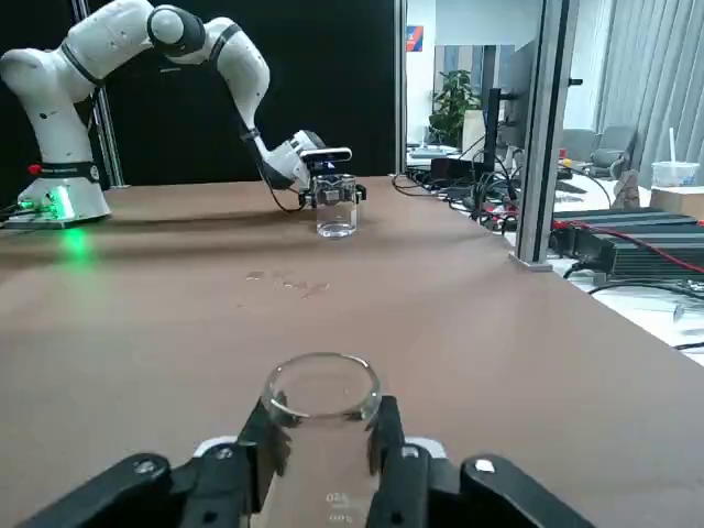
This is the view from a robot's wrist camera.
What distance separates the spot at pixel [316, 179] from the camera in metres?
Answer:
0.911 metres
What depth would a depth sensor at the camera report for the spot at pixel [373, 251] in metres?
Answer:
0.798 metres
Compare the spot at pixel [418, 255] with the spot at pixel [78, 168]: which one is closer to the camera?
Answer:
The spot at pixel [418, 255]
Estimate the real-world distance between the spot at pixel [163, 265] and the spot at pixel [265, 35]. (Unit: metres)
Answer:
1.225 metres
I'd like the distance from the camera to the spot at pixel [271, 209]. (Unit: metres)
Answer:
1.207 metres
